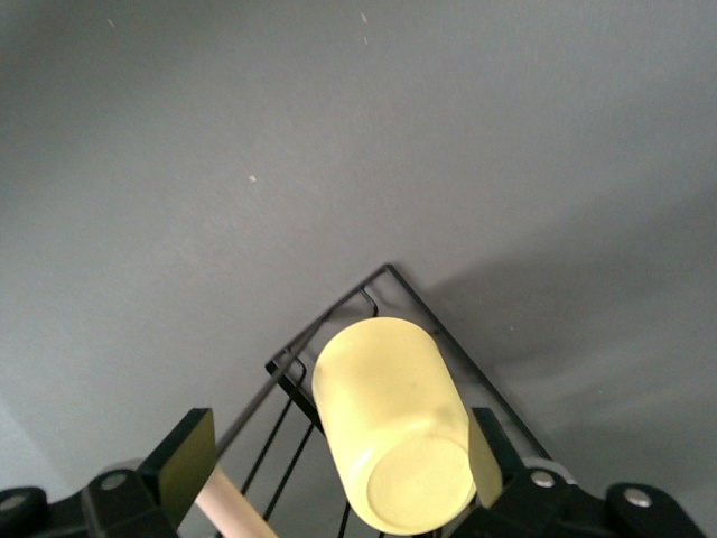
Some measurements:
**Relative to the camera, is the spot at [306, 37] nearer than the yellow cup at [391, 426]? Yes or no?**
no

**Relative to the camera, is the spot at [232, 520] nearer than the spot at [319, 81]? Yes or no?**
yes

**Relative to the camera, is the spot at [22, 58] nearer than the spot at [597, 247]? Yes or no?**
no

**Looking at this photo, what's the depth of the spot at [312, 182]? Give it in cm.**
30.5 cm

**For this image, is the spot at [389, 175] less than 70 cm away from the camera? Yes or no?**
yes

